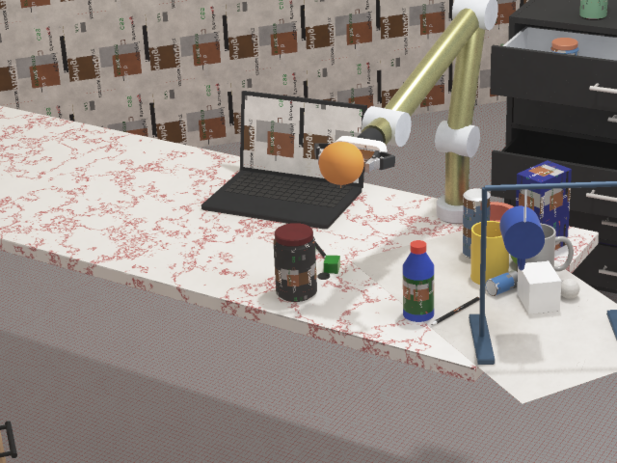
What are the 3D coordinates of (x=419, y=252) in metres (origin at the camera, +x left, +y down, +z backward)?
(-0.201, 0.037, -2.479)

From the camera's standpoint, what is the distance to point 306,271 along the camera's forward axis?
2586 millimetres

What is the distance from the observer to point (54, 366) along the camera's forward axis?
3803mm

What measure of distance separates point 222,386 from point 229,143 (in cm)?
168.9

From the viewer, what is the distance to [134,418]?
3557 millimetres

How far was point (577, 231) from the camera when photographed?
283.3cm

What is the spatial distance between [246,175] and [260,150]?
0.064 metres

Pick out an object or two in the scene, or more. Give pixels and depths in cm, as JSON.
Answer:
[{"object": "box", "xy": [539, 287], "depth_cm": 251.5}, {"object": "mug", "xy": [522, 234], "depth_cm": 236.1}]

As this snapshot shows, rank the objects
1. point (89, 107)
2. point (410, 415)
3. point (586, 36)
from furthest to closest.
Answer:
point (89, 107) > point (586, 36) > point (410, 415)

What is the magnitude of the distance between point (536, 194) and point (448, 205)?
0.259 metres

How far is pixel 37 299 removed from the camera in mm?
4150

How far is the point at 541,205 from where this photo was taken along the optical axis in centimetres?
268.2

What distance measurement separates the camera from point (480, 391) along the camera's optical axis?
11.838 feet

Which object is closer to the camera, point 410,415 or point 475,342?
point 475,342

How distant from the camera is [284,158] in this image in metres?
3.101

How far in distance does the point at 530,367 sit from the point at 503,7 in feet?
10.318

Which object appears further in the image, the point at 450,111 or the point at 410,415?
the point at 410,415

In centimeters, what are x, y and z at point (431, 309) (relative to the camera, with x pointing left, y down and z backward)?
(-22.6, 14.3, -252.8)
